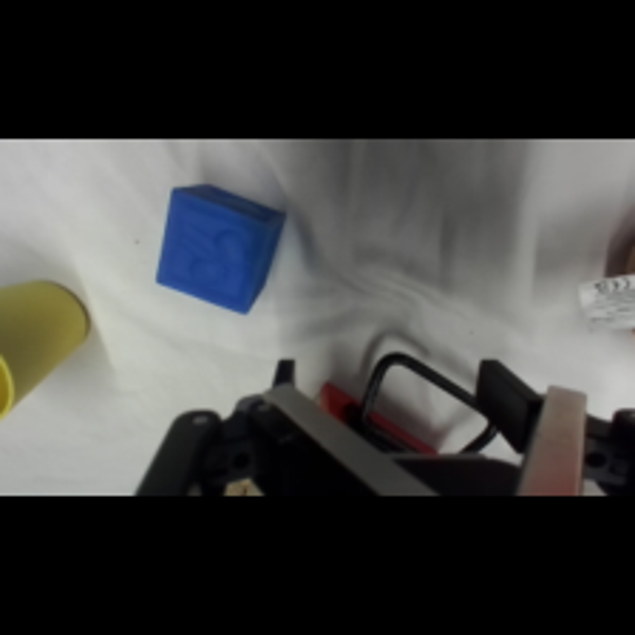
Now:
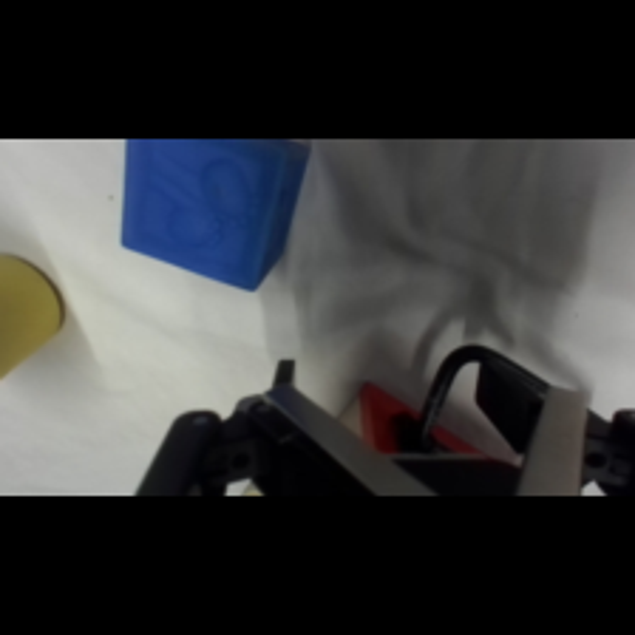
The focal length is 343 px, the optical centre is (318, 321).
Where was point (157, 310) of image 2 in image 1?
[166, 326]
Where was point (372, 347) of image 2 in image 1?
[331, 355]
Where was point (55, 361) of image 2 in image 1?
[76, 366]
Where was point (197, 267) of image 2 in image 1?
[208, 297]
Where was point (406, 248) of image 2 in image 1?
[353, 284]
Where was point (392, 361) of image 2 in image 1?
[345, 366]
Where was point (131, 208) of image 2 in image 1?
[166, 258]
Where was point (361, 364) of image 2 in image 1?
[322, 368]
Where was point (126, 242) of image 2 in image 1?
[160, 280]
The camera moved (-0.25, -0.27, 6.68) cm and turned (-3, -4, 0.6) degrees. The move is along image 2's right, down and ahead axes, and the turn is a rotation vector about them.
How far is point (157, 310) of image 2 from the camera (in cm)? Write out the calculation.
Same point in image 1: (166, 326)
Lens distortion: small
Without the rotation = (166, 326) rotated by (3, 4, -0.6) degrees = (194, 310)
Parallax in x = 194 - 157 = 37 px
Pixels from centre = 194 - 318 = -124 px
Depth = (focal length × move right - pixels from centre × move ahead) / parallax = (343 × (-0.25) - (-124) × 6.68) / 37 = (-85.75 - (-828.32)) / 37 = 742.57 / 37 = 20.1 cm
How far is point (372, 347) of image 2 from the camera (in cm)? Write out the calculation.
Same point in image 1: (331, 355)
Lens distortion: small
Without the rotation = (331, 355) rotated by (3, 4, -0.6) degrees = (355, 337)
Parallax in x = 355 - 372 = -17 px
Pixels from centre = 355 - 318 = 37 px
Depth = (focal length × move right - pixels from centre × move ahead) / parallax = (343 × (-0.25) - 37 × 6.68) / (-17) = (-85.75 - 247.16) / (-17) = -332.91 / (-17) = 19.6 cm
